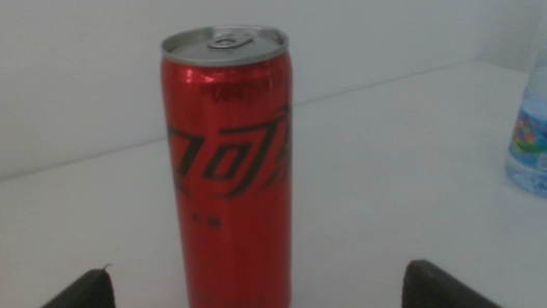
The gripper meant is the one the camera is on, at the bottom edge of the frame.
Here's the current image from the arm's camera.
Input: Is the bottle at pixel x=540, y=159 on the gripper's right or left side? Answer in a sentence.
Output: With the gripper as reference, the bottle at pixel x=540, y=159 sits to the right.
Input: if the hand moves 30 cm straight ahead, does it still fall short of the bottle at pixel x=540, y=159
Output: no
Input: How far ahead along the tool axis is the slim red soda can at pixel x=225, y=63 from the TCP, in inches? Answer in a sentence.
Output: Along where the gripper points, the separation between its tips and the slim red soda can at pixel x=225, y=63 is 2.7 in.
